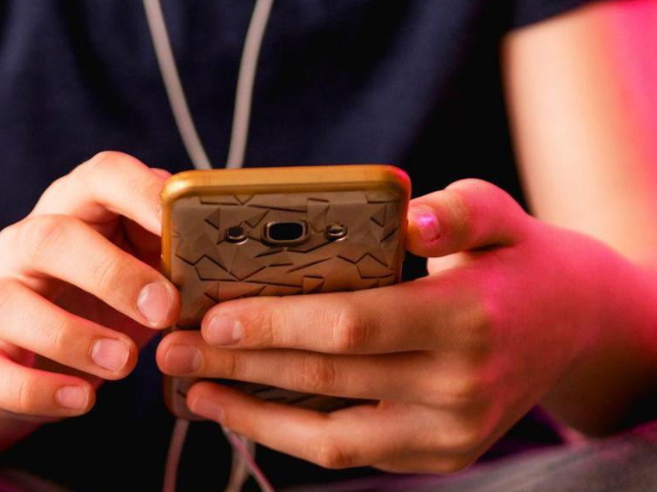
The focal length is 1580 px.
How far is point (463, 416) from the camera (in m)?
0.543
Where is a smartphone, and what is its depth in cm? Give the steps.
Position in the image: (278, 244)
Opposite edges: (174, 283), (410, 195)
Span in the image = √((410 − 174)² + (283 − 195)²) = 252 px
Real span ≈ 7.7 cm
Depth = focal length × real span / span in the image = 1580 × 7.7 / 252 = 48.3 cm
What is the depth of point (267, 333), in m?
0.499
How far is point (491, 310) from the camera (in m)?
0.526
